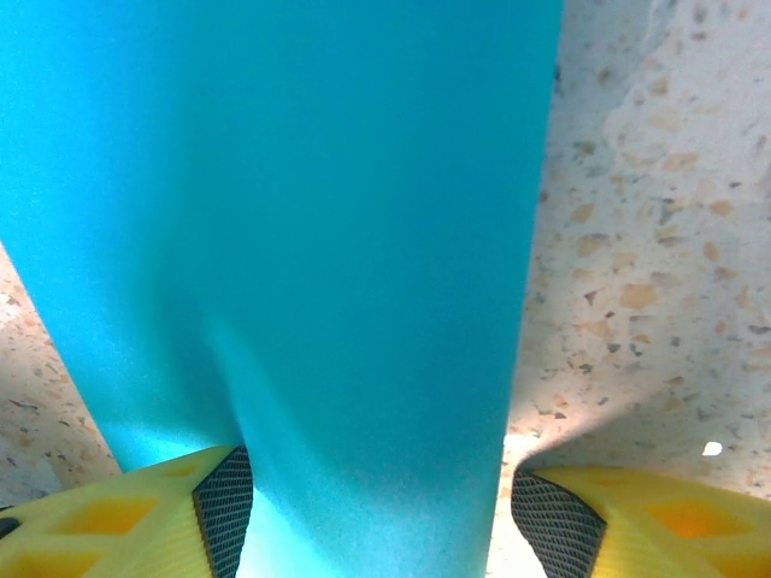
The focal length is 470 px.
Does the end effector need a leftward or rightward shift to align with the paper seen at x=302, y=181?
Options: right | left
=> left
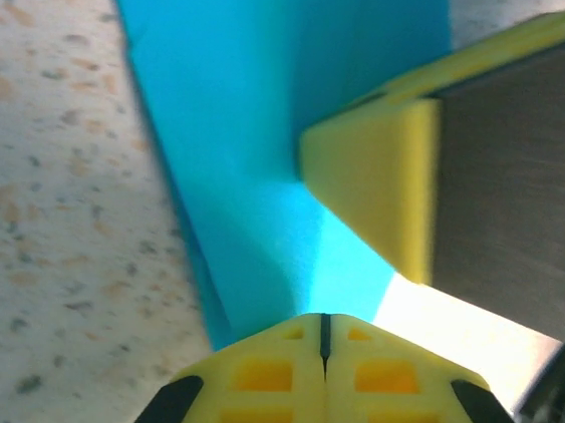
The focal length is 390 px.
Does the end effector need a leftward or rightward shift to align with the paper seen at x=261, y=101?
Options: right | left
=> left
